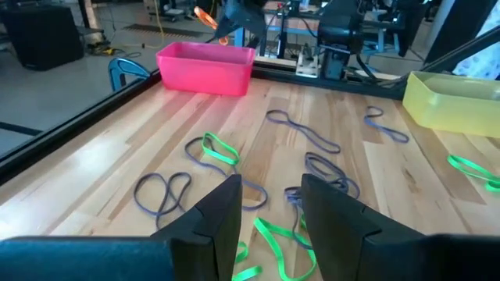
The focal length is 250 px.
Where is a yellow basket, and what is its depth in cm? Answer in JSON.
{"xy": [450, 102], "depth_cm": 41.5}
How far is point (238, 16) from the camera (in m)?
0.322
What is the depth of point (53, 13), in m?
2.719
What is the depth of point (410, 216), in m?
0.276
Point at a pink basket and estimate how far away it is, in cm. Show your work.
Location: (207, 69)
Edges: (157, 63), (250, 72)
Span in the image = sqrt((250 - 157)^2 + (72 - 63)^2) = 93 px
True span ≈ 17.5 cm
Depth = focal length * true span / span in the image = 250 * 17.5 / 93 = 47.0 cm
